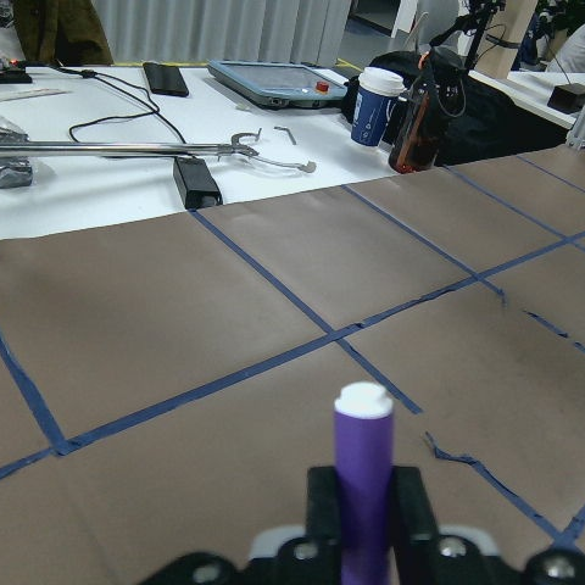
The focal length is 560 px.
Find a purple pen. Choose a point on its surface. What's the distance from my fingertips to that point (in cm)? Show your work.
Where the fingertips would meet: at (368, 497), depth ≈ 16.0 cm
Purple pen: at (363, 407), depth ≈ 14.2 cm
Forward = object depth − fingertip depth = 14.2 − 16.0 = -1.8 cm
Right of the fingertips ≈ -0.3 cm
Down from the fingertips ≈ -2.9 cm
Straight-line distance = √(forward² + right² + down²) = √((-1.8)² + (-0.3)² + (-2.9)²) = 3.4 cm
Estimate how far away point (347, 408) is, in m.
0.143
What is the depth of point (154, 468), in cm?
36.2
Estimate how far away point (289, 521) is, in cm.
35.4
